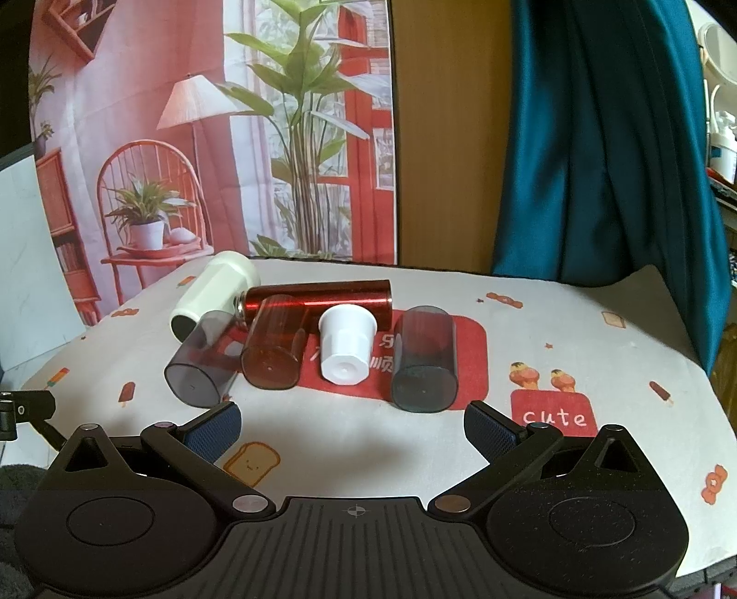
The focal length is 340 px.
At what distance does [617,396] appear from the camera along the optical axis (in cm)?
29.8

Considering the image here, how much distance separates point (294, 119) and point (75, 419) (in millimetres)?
723

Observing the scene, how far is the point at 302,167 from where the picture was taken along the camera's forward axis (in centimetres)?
74.3

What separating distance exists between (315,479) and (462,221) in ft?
1.804

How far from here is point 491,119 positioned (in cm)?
48.3

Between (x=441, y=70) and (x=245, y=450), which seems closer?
(x=245, y=450)

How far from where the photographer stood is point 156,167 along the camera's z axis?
0.750 meters

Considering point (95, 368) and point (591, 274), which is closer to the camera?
point (95, 368)

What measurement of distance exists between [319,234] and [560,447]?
32.00 inches

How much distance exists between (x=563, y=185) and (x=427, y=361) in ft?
1.262

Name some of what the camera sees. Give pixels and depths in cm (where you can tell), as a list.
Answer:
- cream tumbler (214, 295): 41.1 cm
- small white cup (346, 346): 33.6 cm
- teal cup (426, 362): 29.0 cm
- table (652, 437)
- red metal bottle (323, 302): 40.8 cm
- grey cup (203, 364): 30.7 cm

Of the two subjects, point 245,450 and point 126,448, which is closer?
point 126,448

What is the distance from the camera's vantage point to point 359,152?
717mm

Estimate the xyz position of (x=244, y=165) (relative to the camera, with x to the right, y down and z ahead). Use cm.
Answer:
(-27.6, -38.6, 75.1)

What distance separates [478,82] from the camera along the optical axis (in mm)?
465

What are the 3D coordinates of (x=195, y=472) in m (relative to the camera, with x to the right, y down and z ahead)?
(-0.034, 0.032, 0.063)

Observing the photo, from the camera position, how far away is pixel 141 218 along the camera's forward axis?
2.731 ft

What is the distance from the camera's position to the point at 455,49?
0.463 meters
